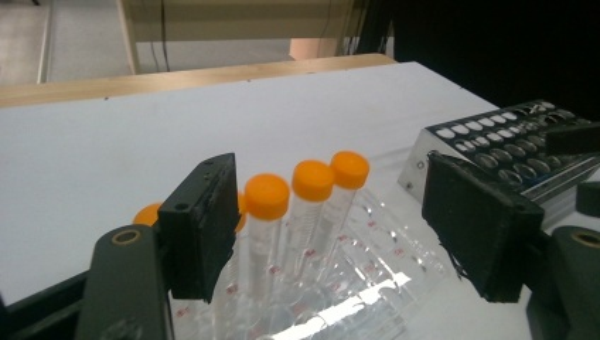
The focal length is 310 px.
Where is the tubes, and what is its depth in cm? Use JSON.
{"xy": [266, 196], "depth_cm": 13.5}
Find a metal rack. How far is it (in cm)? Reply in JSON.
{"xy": [494, 142], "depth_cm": 29.6}
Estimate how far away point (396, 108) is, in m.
0.487
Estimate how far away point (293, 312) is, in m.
0.150
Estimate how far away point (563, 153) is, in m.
0.250
